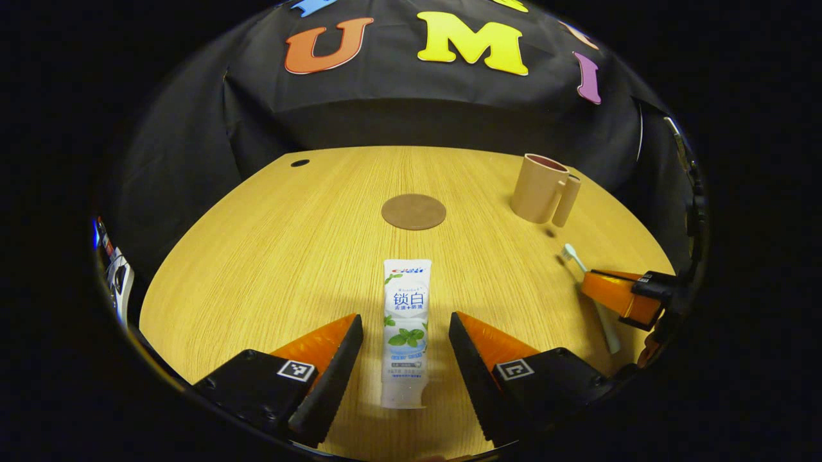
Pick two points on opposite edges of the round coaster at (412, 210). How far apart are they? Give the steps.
Actual size ≈ 8.9 cm
Edges: (381, 212), (445, 212)
Size in pixels = 445 - 381 = 64 px
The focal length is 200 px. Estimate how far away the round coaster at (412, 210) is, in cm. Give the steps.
Depth = focal length · actual size / size in pixels = 200 · 8.9 / 64 = 27.8 cm
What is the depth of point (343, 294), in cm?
17.7
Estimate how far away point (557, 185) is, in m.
0.212
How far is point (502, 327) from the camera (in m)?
0.150
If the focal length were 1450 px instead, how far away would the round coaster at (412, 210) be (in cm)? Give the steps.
Depth = focal length · actual size / size in pixels = 1450 · 8.9 / 64 = 201.6 cm
